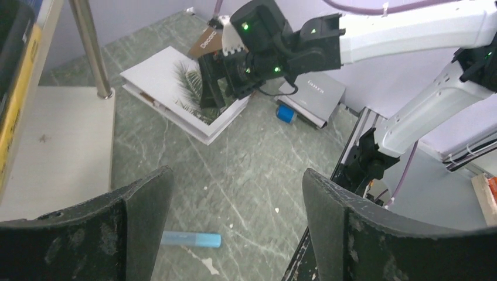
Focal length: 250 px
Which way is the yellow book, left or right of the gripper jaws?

left

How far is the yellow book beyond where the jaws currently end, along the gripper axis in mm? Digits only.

40

